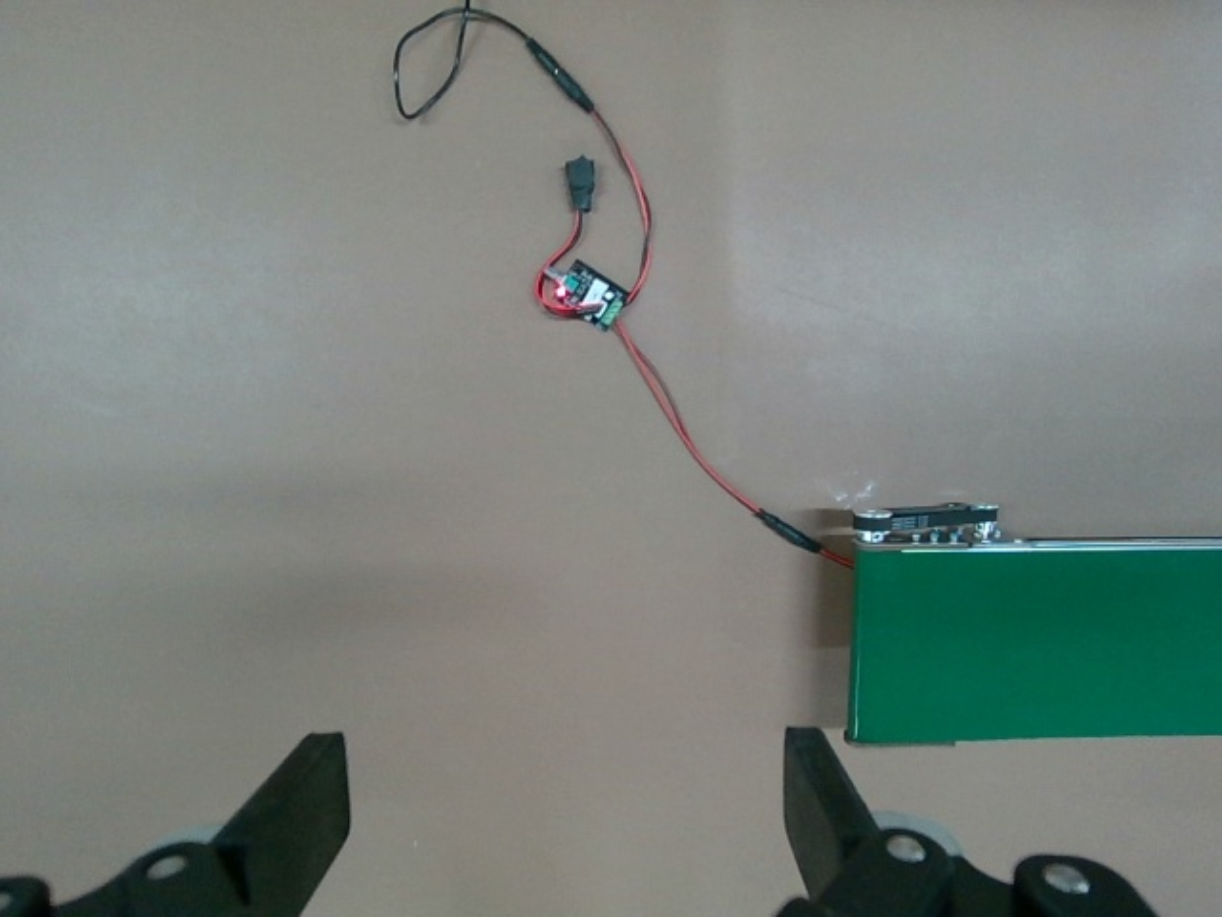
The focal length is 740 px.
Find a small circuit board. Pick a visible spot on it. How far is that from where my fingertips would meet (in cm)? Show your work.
Where the fingertips would meet: at (570, 746), depth ≈ 16.4 cm
Small circuit board: at (587, 291), depth ≈ 56.4 cm
Forward = object depth - fingertip depth = 56.4 - 16.4 = 40.0 cm
Right of the fingertips ≈ -1.2 cm
Down from the fingertips ≈ -19.6 cm
Distance = √(forward² + right² + down²) = √(40.0² + (-1.2)² + (-19.6)²) = 44.6 cm
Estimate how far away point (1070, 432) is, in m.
0.602
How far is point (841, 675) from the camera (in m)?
0.622
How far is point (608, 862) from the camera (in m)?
0.636
